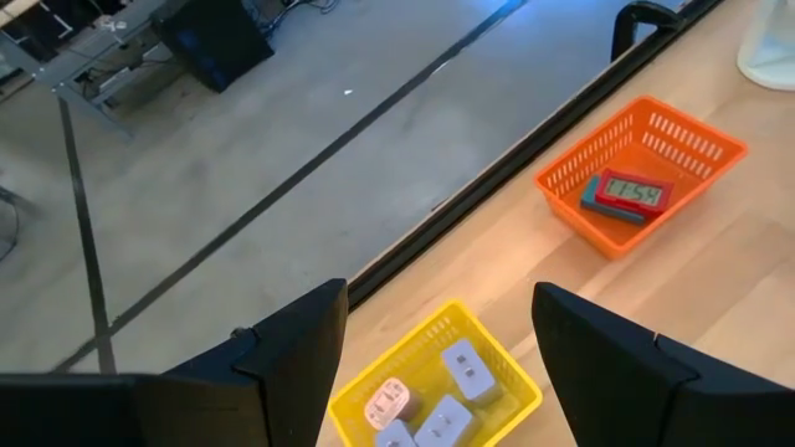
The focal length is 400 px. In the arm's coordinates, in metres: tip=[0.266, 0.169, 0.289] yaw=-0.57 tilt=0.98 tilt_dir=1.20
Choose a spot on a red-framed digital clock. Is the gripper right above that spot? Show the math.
Red-framed digital clock: at (632, 191)
Spot straight below the gripper: (509, 428)
Error right in the picture ≈ 0.148 m
Error up in the picture ≈ 0.203 m
Picture right, in the arm's axes = (cos(yaw), sin(yaw)) = (cos(-0.57), sin(-0.57)) = (0.842, -0.540)
Picture up, in the arm's axes = (-sin(yaw), cos(yaw)) = (0.540, 0.842)
Move = error right × picture right + error up × picture up = 0.148 × (0.842, -0.540) + 0.203 × (0.540, 0.842) = (0.234, 0.091) m
Target = tip + move = (0.266, 0.169) + (0.234, 0.091) = (0.500, 0.260) m
Length of the move = √(0.234² + 0.091²) = 0.251 m
Lined up (within 0.02 m)? 0.251 ≥ 0.02, so no
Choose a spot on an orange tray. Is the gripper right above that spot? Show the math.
Orange tray: at (698, 144)
Spot straight below the gripper: (509, 428)
Error right in the picture ≈ 0.215 m
Error up in the picture ≈ 0.237 m
Picture right, in the arm's axes = (cos(yaw), sin(yaw)) = (cos(-0.57), sin(-0.57)) = (0.842, -0.540)
Picture up, in the arm's axes = (-sin(yaw), cos(yaw)) = (0.540, 0.842)
Move = error right × picture right + error up × picture up = 0.215 × (0.842, -0.540) + 0.237 × (0.540, 0.842) = (0.309, 0.083) m
Target = tip + move = (0.266, 0.169) + (0.309, 0.083) = (0.575, 0.252) m
Length of the move = √(0.309² + 0.083²) = 0.320 m
Lined up (within 0.02 m)? 0.320 ≥ 0.02, so no
